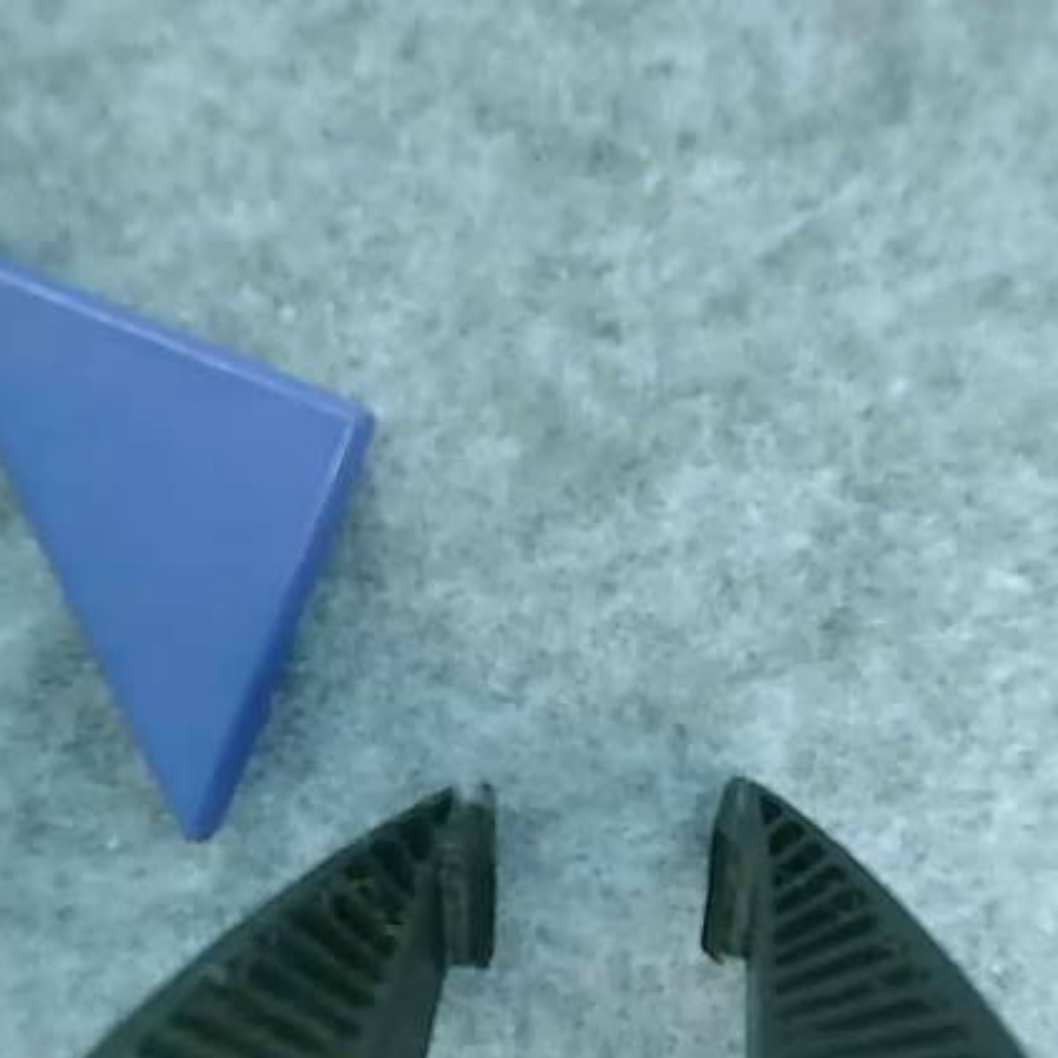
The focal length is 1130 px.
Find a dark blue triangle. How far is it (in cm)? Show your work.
Position in the image: (179, 476)
Opposite edges: (38, 540), (329, 397)
Size in the image = √((329 − 38)² + (540 − 397)²) = 324 px
True size ≈ 3.0 cm
Distance from the camera = focal length × true size / size in the image = 1130 × 3.0 / 324 = 10.5 cm
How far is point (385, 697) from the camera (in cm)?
11.8
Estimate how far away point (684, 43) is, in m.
0.112
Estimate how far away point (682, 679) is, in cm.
11.8
